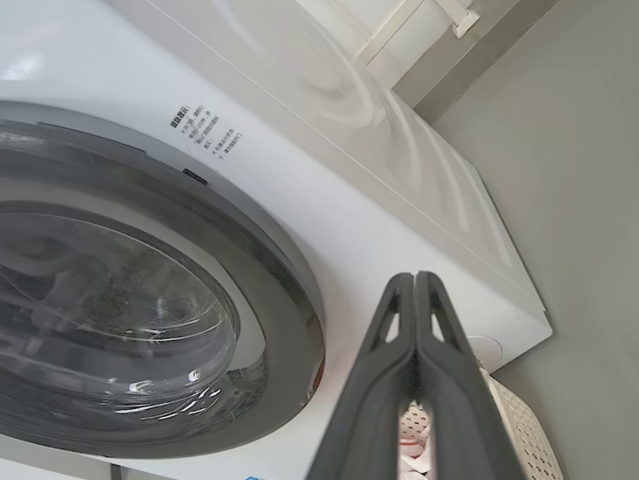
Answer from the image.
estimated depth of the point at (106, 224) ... 39.7 centimetres
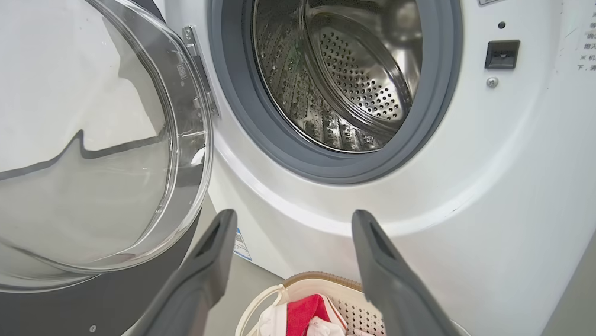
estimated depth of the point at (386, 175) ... 37.8 centimetres
